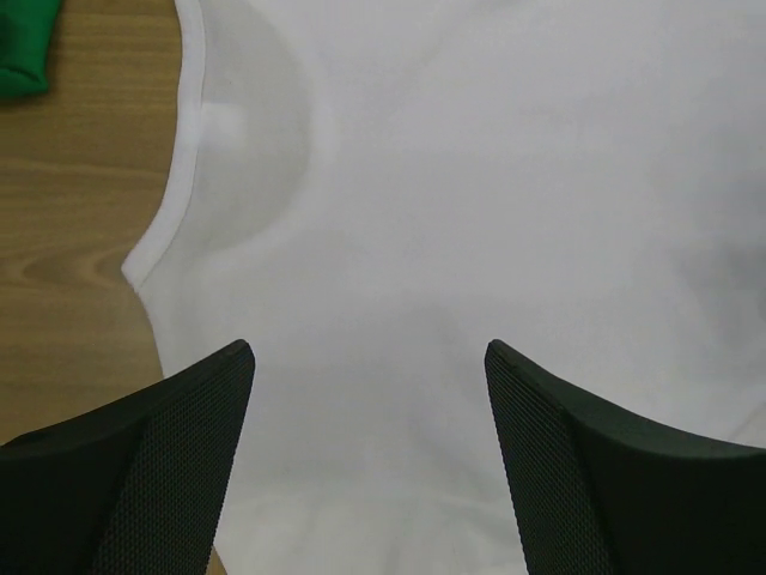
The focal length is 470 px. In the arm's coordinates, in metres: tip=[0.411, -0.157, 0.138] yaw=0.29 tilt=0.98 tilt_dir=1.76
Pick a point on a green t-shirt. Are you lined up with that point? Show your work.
Green t-shirt: at (24, 48)
Spot straight below the gripper: (343, 345)
Error right in the picture ≈ -0.165 m
Error up in the picture ≈ 0.153 m
Picture right, in the arm's axes = (cos(yaw), sin(yaw)) = (cos(0.29), sin(0.29)) = (0.958, 0.286)
Picture up, in the arm's axes = (-sin(yaw), cos(yaw)) = (-0.286, 0.958)
Move = error right × picture right + error up × picture up = -0.165 × (0.958, 0.286) + 0.153 × (-0.286, 0.958) = (-0.202, 0.099) m
Target = tip + move = (0.411, -0.157) + (-0.202, 0.099) = (0.209, -0.058) m
Length of the move = √((-0.202)² + 0.099²) = 0.225 m
Lined up (within 0.02 m)? 0.225 ≥ 0.02, so no
